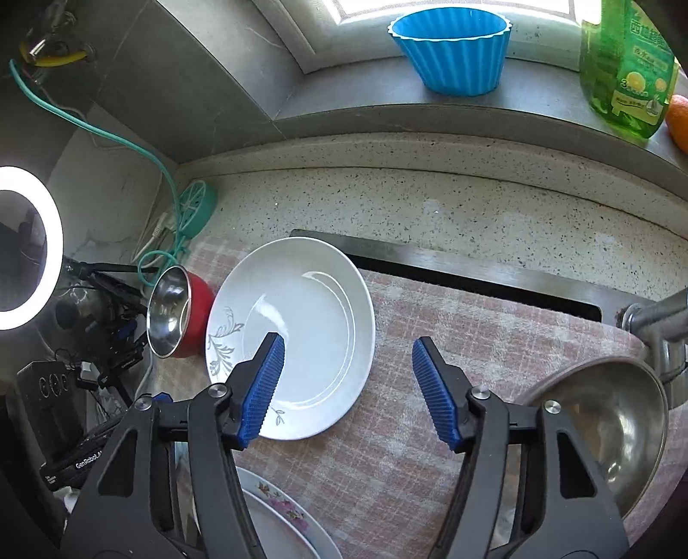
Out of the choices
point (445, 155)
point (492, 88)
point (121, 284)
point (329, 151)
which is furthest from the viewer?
point (121, 284)

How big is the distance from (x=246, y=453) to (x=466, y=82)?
417mm

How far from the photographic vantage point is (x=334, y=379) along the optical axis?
0.210 meters

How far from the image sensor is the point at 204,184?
42.4 cm

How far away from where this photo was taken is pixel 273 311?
0.259m

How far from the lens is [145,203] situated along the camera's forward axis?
1.478 ft

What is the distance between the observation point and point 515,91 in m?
0.167

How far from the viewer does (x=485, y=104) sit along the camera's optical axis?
0.177 meters

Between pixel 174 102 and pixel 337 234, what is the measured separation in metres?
0.327

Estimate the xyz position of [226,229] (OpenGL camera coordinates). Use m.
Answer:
(-0.189, 0.068, -0.391)

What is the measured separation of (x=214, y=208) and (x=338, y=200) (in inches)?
10.11

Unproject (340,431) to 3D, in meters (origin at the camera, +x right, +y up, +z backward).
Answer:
(-0.004, -0.133, -0.193)

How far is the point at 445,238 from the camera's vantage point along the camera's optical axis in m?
0.247

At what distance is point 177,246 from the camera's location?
16.25 inches

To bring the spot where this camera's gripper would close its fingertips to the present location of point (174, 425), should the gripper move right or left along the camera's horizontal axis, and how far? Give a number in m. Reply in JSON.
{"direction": "left", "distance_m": 0.054}

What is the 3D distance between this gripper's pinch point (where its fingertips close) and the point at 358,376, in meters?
0.068

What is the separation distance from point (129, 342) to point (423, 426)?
1.955 feet

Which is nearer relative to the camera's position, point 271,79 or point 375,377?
point 375,377

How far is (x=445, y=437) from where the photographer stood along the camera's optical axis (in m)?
0.068

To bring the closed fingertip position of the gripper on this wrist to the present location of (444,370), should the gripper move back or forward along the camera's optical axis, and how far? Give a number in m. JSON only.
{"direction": "back", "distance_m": 0.041}

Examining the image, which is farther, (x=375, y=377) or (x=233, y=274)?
(x=233, y=274)

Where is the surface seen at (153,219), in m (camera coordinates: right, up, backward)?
(-0.426, 0.118, -0.469)

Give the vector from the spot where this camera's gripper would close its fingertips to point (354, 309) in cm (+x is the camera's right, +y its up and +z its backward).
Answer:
(0.7, 0.6, -9.0)

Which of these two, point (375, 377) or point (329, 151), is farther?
point (329, 151)

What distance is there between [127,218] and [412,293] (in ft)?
1.894

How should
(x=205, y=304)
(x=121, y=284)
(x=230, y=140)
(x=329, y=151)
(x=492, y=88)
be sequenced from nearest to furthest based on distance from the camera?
(x=492, y=88) < (x=205, y=304) < (x=329, y=151) < (x=230, y=140) < (x=121, y=284)

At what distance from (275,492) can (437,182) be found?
35.0 cm
